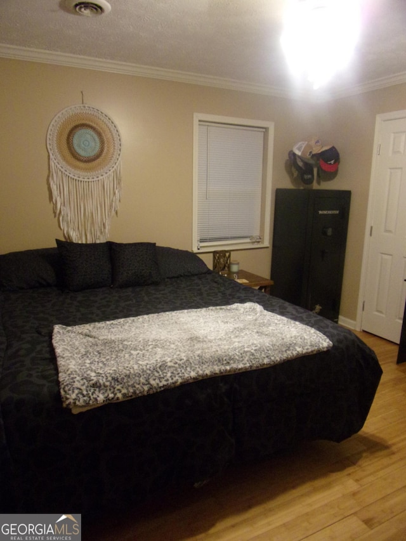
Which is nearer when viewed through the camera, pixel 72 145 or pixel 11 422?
pixel 11 422

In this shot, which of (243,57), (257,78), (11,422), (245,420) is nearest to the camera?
(11,422)

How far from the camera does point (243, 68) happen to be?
305 centimetres

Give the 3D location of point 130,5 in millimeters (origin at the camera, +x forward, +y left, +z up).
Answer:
(2023, 393, 1436)

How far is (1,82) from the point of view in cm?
271

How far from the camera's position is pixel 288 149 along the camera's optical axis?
3918 millimetres

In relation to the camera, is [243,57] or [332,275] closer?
[243,57]

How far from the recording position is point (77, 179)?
3064 mm

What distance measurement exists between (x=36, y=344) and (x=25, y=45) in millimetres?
2186

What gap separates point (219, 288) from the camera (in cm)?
279

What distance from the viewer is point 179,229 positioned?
3.53m

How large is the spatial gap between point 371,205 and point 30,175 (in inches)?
119

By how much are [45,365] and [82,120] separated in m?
2.18

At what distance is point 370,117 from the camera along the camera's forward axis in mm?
3488

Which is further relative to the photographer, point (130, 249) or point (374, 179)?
point (374, 179)

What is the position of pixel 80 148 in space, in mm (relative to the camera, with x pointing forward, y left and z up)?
(3035, 992, 989)

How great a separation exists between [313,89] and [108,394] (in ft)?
11.7

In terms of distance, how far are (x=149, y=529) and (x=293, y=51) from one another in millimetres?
2773

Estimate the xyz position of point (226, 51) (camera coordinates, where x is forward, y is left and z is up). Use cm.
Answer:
(268, -17, 157)

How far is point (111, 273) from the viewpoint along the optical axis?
280 centimetres

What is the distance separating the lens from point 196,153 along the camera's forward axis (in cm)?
347

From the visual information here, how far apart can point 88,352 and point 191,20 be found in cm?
195

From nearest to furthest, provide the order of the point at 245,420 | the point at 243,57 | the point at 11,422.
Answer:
the point at 11,422 < the point at 245,420 < the point at 243,57
